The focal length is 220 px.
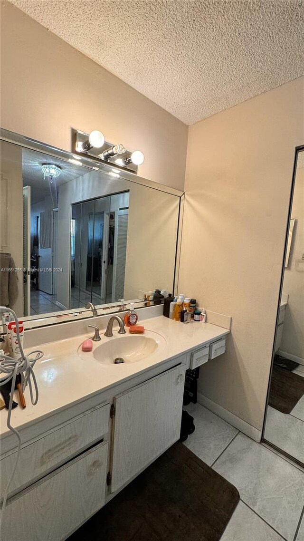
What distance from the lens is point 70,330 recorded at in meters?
1.31

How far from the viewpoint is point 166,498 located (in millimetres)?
1179

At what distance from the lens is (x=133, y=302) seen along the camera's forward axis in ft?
5.67

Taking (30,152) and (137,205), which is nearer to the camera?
(30,152)

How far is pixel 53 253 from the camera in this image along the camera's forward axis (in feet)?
4.18

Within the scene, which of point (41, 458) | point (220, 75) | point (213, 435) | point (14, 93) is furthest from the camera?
point (213, 435)

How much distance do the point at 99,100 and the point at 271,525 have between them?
8.01ft

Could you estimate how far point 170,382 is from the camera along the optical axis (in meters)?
1.23

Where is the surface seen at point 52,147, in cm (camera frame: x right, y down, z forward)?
(-52, -64, 114)

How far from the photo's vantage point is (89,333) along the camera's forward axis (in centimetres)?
139

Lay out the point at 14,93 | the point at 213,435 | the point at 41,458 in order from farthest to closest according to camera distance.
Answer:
the point at 213,435 → the point at 14,93 → the point at 41,458

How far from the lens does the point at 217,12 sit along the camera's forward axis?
0.96 m

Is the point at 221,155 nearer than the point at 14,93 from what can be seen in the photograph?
No

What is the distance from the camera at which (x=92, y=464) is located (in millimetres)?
928

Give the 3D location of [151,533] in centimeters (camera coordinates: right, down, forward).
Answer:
(0, 124, 103)

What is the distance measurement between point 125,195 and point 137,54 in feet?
2.50

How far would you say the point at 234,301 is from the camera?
1600mm

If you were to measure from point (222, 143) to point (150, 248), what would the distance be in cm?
96

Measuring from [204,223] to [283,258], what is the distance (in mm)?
647

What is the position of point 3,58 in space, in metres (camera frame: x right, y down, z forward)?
(-0.65, -0.93, 0.96)

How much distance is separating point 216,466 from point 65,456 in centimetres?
104

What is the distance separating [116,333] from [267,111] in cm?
173

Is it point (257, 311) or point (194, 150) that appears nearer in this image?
point (257, 311)
